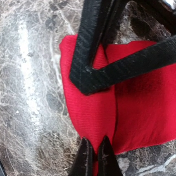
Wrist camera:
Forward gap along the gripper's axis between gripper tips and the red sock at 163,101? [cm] 3.0cm
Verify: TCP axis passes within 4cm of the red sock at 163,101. No
